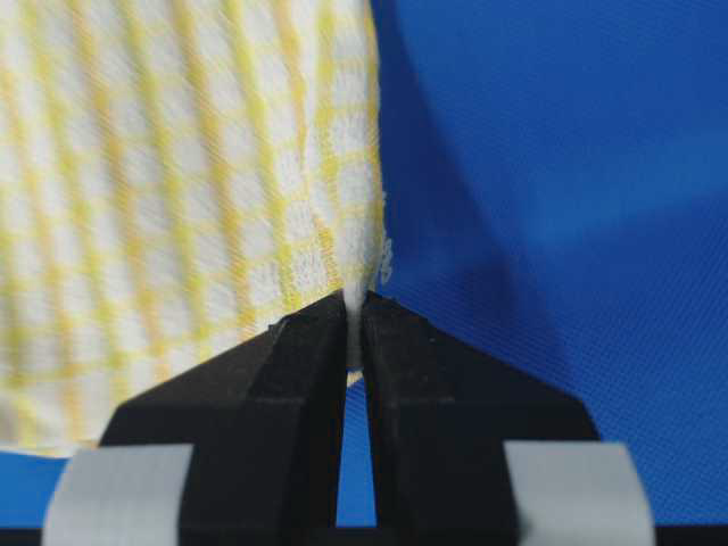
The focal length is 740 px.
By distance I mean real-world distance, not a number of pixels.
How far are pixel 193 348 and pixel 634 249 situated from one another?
0.376ft

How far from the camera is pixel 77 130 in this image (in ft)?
0.62

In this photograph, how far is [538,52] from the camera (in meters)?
0.18

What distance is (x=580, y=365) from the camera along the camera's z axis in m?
0.18

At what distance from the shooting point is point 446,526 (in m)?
0.07

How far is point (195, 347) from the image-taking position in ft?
0.63

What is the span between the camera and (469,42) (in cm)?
18.7

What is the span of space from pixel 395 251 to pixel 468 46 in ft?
0.18

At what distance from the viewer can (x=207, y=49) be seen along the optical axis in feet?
0.61

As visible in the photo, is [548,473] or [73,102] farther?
[73,102]

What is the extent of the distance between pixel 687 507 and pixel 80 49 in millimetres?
190

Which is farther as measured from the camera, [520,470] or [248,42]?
[248,42]

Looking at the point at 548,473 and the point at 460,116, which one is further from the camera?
the point at 460,116

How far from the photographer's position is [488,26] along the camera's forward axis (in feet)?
0.61

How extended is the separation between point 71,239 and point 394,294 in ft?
0.28

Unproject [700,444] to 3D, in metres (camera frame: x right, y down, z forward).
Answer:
(0.084, 0.039, 0.181)

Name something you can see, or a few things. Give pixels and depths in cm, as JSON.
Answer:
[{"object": "yellow towel", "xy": [181, 171], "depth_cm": 19.2}]

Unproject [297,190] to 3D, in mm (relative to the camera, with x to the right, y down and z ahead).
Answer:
(-16, -24, 189)
